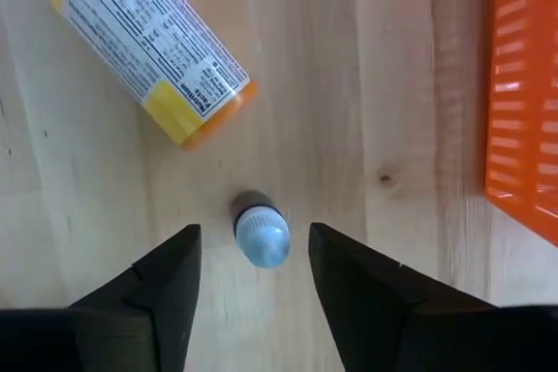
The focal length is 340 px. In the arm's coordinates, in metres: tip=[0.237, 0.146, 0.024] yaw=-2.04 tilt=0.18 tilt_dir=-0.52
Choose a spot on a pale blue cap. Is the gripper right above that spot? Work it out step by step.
Pale blue cap: pixel (261, 233)
Going straight down, the gripper lands at: (262, 240)
Offset right in the picture ≈ -0.001 m
Offset up in the picture ≈ 0.004 m
Picture right, in the arm's axes = (cos(yaw), sin(yaw)) = (cos(-2.04), sin(-2.04)) = (-0.452, -0.892)
Picture up, in the arm's axes = (-sin(yaw), cos(yaw)) = (0.892, -0.452)
Move = offset right × picture right + offset up × picture up = -0.001 × (-0.452, -0.892) + 0.004 × (0.892, -0.452) = (0.004, -0.001) m
Target = tip + move = (0.237, 0.146) + (0.004, -0.001) = (0.241, 0.145) m
Distance to move = √(0.004² + (-0.001)²) = 0.004 m
Lined up (within 0.02 m)? 0.004 < 0.02, so yes
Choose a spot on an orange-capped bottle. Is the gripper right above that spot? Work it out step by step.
Orange-capped bottle: pixel (155, 62)
Going straight down, the gripper lands at: (262, 240)
Offset right in the picture ≈ -0.033 m
Offset up in the picture ≈ 0.055 m
Picture right, in the arm's axes = (cos(yaw), sin(yaw)) = (cos(-2.04), sin(-2.04)) = (-0.452, -0.892)
Picture up, in the arm's axes = (-sin(yaw), cos(yaw)) = (0.892, -0.452)
Move = offset right × picture right + offset up × picture up = -0.033 × (-0.452, -0.892) + 0.055 × (0.892, -0.452) = (0.064, 0.005) m
Target = tip + move = (0.237, 0.146) + (0.064, 0.005) = (0.301, 0.151) m
Distance to move = √(0.064² + 0.005²) = 0.064 m
Lined up (within 0.02 m)? 0.064 ≥ 0.02, so no
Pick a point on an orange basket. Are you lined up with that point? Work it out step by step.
Orange basket: pixel (527, 123)
Going straight down, the gripper lands at: (262, 240)
Offset right in the picture ≈ 0.093 m
Offset up in the picture ≈ 0.038 m
Picture right, in the arm's axes = (cos(yaw), sin(yaw)) = (cos(-2.04), sin(-2.04)) = (-0.452, -0.892)
Picture up, in the arm's axes = (-sin(yaw), cos(yaw)) = (0.892, -0.452)
Move = offset right × picture right + offset up × picture up = 0.093 × (-0.452, -0.892) + 0.038 × (0.892, -0.452) = (-0.008, -0.100) m
Target = tip + move = (0.237, 0.146) + (-0.008, -0.100) = (0.229, 0.046) m
Distance to move = √((-0.008)² + (-0.100)²) = 0.100 m
Lined up (within 0.02 m)? 0.100 ≥ 0.02, so no
